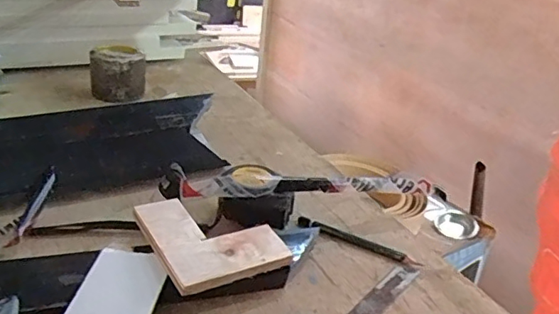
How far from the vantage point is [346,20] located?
148.0 centimetres

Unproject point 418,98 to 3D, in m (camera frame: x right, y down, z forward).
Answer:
(0.338, -0.144, 1.352)

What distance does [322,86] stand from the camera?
1564 millimetres

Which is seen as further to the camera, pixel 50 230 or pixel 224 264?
pixel 50 230

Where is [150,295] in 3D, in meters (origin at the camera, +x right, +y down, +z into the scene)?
(-0.086, 0.092, 0.356)

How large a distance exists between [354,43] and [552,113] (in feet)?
1.756

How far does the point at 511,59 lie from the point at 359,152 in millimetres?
471

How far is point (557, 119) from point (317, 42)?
26.61 inches

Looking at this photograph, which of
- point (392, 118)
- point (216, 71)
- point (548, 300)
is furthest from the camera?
point (392, 118)

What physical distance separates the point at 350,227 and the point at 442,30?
0.886 m

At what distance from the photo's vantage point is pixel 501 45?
1144mm

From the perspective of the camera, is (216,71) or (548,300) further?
(216,71)

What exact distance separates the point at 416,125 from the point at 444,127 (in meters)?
0.088

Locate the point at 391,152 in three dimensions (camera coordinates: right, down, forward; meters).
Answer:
(0.284, -0.013, 1.408)

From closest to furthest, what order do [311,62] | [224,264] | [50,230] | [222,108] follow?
[224,264] < [50,230] < [222,108] < [311,62]

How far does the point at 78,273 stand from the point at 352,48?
1217mm

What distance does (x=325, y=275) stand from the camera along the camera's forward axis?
427 mm

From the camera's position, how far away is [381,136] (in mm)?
1456

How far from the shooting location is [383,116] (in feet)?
4.758

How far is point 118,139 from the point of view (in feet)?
1.678

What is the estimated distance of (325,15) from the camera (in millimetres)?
1534

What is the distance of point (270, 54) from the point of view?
1774mm

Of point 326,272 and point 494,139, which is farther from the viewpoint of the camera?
point 494,139
